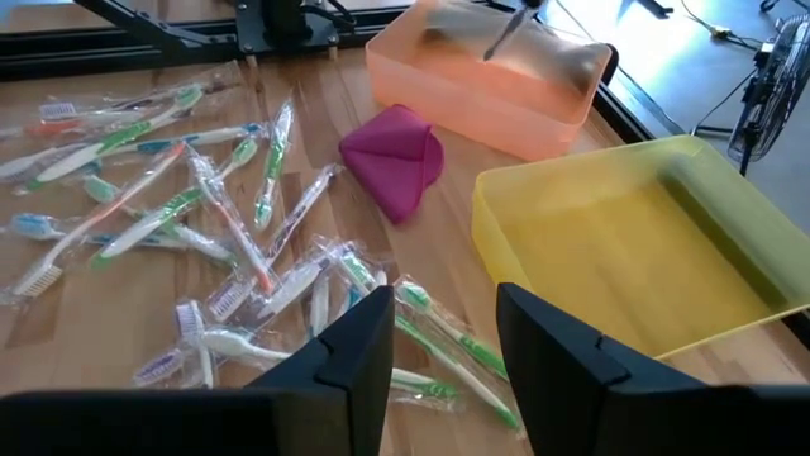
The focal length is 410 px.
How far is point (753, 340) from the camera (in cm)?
34.5
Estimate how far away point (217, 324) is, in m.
0.305
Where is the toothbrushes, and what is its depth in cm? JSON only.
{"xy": [215, 253], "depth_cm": 34.2}
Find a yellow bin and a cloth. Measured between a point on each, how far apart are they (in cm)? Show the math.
Yellow bin: at (633, 241), depth ≈ 39.9 cm
Cloth: at (395, 155), depth ≈ 43.1 cm
Gap in the image plane ≈ 25.1 cm
Depth gap = 43.1 - 39.9 = 3.2 cm
Total distance = √(gap in the image plane² + depth gap²) = √(25.1² + 3.2²) = 25.3 cm
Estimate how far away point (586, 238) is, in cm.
39.7
